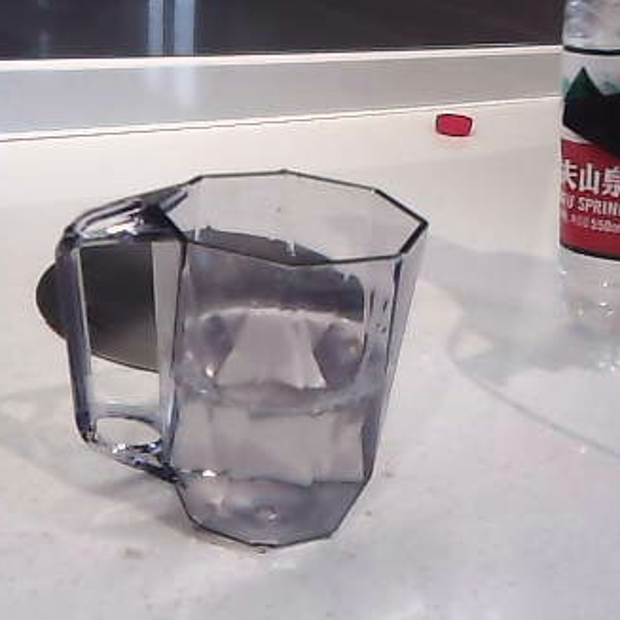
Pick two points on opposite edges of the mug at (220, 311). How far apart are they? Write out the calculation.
Actual span ≈ 10.9 cm
Opposite edges: (178, 497), (252, 174)
Apparent span = √((252 − 178)² + (497 − 174)²) = 331 px
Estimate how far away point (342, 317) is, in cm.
23.8
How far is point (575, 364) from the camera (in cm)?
40.4
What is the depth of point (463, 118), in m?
0.811
